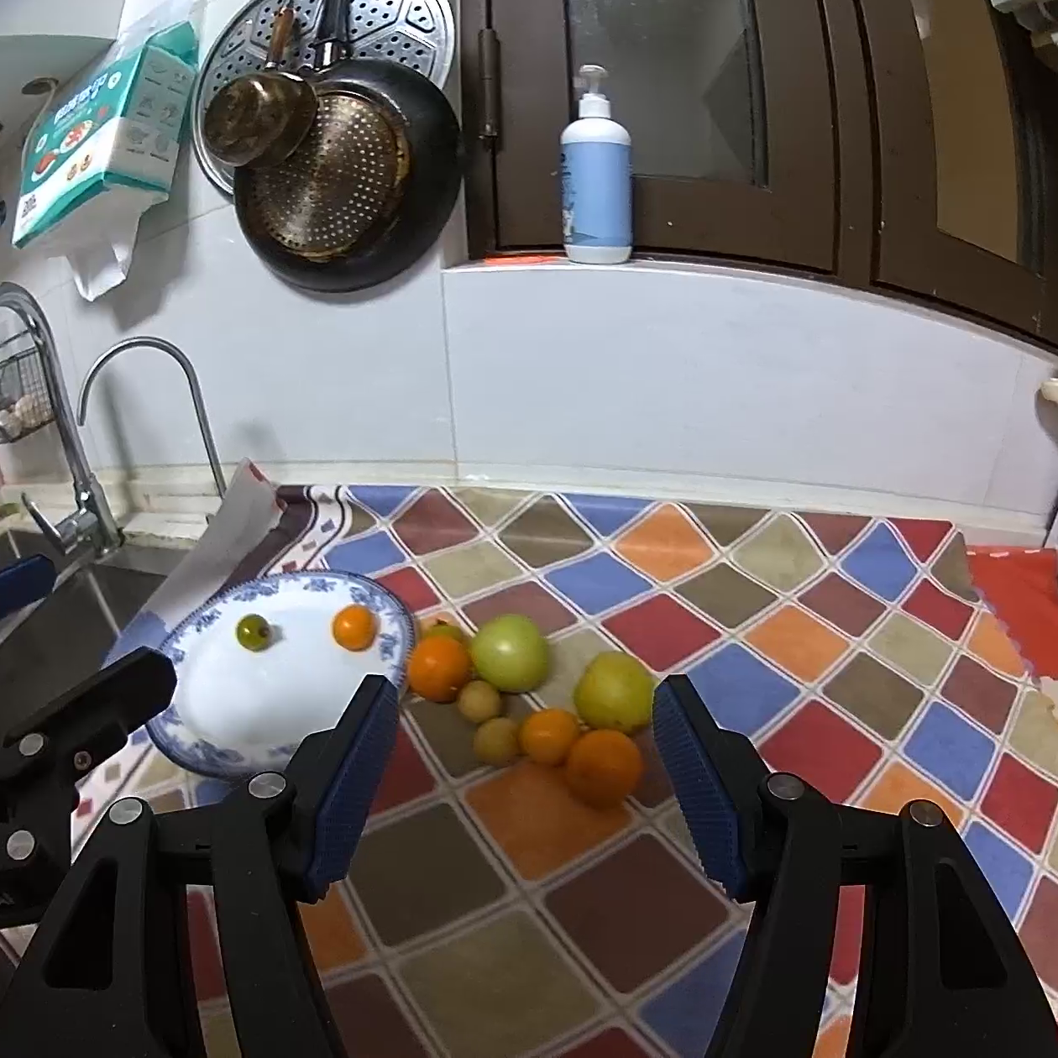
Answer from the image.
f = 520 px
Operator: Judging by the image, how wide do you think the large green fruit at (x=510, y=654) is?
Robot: ~1.9 in.
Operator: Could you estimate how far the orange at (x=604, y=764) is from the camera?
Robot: ~9.7 in.
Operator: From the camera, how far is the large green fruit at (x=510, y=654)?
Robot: ~12.2 in.
